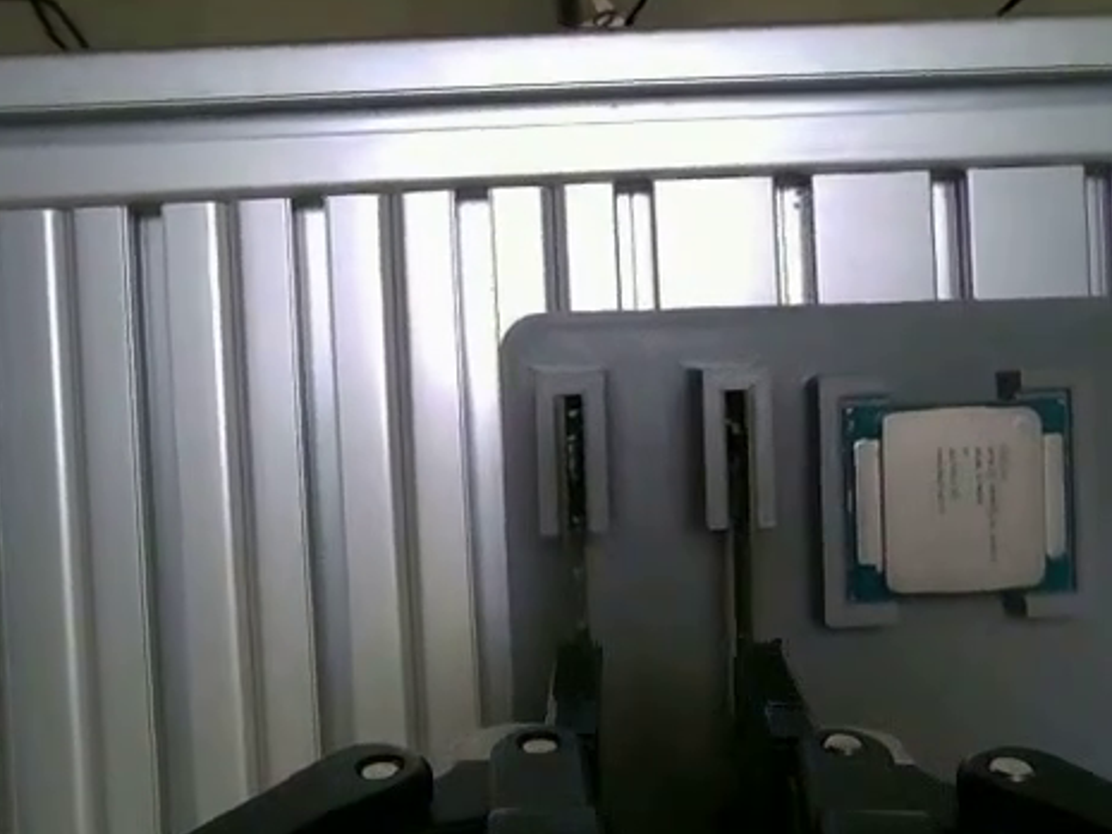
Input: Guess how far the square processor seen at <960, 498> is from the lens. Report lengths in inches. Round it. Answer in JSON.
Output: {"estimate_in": 8}
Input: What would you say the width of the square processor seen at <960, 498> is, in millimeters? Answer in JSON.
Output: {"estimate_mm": 51}
